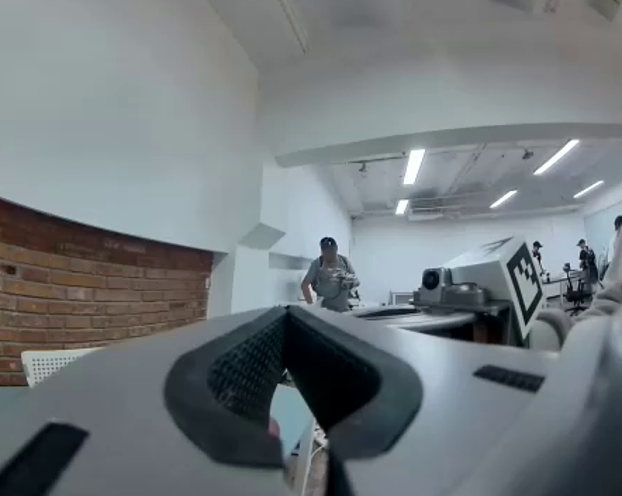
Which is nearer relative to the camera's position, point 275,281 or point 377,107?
point 377,107

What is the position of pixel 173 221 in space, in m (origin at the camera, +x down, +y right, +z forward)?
(-0.110, -0.668, 0.908)

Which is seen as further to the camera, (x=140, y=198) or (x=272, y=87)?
(x=272, y=87)

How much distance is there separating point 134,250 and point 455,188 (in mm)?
6382

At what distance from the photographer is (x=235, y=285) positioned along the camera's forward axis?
4.342 ft

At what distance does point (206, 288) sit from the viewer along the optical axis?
1327 mm

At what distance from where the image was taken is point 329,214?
13.283 feet

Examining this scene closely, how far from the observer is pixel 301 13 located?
1.14 m

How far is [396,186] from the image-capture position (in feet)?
15.14

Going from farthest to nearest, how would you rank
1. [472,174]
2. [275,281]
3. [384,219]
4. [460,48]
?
[384,219], [472,174], [275,281], [460,48]

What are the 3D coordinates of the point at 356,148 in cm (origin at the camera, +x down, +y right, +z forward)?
(-67.7, 32.9, 134.8)

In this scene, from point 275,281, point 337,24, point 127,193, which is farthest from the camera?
point 275,281

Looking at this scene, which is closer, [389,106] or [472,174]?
[389,106]

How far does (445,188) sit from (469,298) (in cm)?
617.6

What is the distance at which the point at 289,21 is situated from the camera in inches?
43.51

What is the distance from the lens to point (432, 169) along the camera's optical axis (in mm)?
4043

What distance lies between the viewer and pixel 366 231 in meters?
6.71

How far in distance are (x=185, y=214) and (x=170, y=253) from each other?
0.26 m

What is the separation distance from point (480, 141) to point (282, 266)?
7.492 feet

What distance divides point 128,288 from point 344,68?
6.898ft

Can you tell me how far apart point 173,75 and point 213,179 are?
65.4 centimetres

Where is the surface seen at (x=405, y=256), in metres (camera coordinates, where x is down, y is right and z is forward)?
(0.313, 2.857, 6.300)

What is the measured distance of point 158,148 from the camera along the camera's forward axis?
2.530 ft
